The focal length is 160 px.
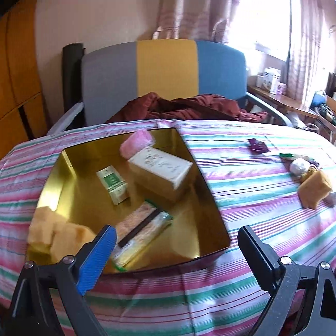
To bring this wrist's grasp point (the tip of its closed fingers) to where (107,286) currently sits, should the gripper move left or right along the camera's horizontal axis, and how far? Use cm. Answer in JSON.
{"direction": "left", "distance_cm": 8.7}

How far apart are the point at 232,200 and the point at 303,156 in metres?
0.290

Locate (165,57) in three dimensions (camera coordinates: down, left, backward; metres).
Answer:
(-0.688, 0.025, -0.817)

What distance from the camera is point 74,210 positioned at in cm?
24.7

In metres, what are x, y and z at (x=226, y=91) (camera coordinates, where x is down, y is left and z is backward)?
(-0.530, -0.390, -0.946)

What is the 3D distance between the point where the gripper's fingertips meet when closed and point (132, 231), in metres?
0.089

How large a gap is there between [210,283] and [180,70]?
103.8 centimetres

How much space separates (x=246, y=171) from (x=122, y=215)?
0.880 feet

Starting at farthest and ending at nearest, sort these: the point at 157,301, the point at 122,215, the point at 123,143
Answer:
the point at 123,143 → the point at 122,215 → the point at 157,301

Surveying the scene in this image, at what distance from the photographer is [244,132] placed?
46.6 centimetres

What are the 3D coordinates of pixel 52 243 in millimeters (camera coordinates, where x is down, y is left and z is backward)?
(101, 166, -161)

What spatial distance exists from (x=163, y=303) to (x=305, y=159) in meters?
0.477

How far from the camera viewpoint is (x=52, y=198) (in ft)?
0.790

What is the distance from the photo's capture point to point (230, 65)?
863 millimetres

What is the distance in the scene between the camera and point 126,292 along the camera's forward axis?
148mm

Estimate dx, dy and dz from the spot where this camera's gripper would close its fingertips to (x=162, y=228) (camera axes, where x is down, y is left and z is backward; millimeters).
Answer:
(36, 15, -79)

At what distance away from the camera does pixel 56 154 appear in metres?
0.399

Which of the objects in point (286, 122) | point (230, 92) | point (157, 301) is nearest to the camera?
point (157, 301)

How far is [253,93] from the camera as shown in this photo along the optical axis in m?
1.115

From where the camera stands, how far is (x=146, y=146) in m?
0.296

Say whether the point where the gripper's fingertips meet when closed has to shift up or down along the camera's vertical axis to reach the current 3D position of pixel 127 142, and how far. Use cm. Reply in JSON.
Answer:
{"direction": "up", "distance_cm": 9.7}

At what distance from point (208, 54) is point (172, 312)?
1.183m

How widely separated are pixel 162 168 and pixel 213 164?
0.465ft

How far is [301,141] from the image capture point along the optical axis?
462mm

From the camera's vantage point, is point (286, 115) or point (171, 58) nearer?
point (171, 58)

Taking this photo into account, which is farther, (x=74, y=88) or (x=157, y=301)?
(x=74, y=88)

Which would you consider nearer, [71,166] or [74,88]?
[71,166]
